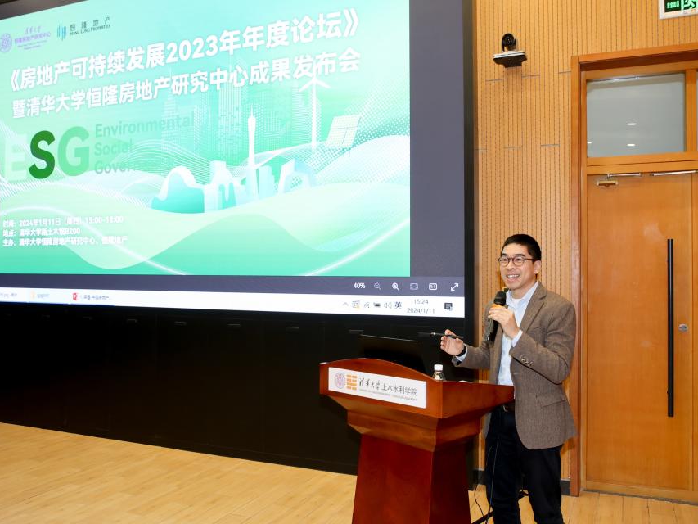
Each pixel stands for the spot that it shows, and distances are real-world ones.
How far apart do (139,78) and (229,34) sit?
82cm

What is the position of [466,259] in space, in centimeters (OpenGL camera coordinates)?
(70, 1, -361)

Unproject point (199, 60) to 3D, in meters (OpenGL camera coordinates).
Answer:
(-1.07, 1.45, -4.36)

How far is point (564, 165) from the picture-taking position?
3708mm

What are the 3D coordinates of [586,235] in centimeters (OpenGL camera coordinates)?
(148, 17, -378)

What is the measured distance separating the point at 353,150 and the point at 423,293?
102 cm

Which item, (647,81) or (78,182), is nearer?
(647,81)

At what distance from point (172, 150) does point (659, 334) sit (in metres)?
3.48

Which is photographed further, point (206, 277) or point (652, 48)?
point (206, 277)

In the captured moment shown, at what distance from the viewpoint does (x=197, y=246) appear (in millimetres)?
4293

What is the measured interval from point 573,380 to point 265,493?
1.96m

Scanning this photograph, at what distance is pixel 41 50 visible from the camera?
4985 millimetres

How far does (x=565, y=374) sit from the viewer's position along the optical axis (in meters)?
2.27

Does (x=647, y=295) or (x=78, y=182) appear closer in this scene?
(x=647, y=295)

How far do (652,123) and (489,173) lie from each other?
1.01 metres

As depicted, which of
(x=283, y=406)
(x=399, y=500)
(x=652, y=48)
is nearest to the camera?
(x=399, y=500)

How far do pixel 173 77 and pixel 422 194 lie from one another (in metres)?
2.10

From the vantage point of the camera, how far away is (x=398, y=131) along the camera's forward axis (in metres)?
3.78

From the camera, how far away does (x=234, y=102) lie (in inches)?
167

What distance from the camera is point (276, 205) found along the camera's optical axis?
160 inches

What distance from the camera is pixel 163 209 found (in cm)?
443

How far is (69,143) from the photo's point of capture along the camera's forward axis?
190 inches

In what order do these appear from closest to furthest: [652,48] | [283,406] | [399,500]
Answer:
[399,500] → [652,48] → [283,406]
